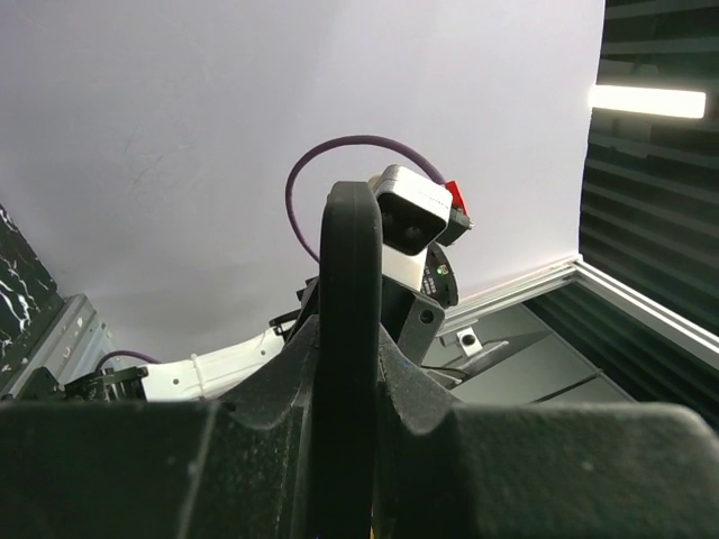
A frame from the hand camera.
<question>What depth does the camera see pixel (492, 193) at? Roughly is fine.</question>
<answer>81 cm</answer>
<question>Estimate the real-world distance between pixel (367, 421) and pixel (492, 193). Roughly is fine.</question>
<answer>79 cm</answer>
<question>Of the two, pixel (506, 383) and pixel (324, 56), which is closest to the camera?</question>
<answer>Pixel (324, 56)</answer>
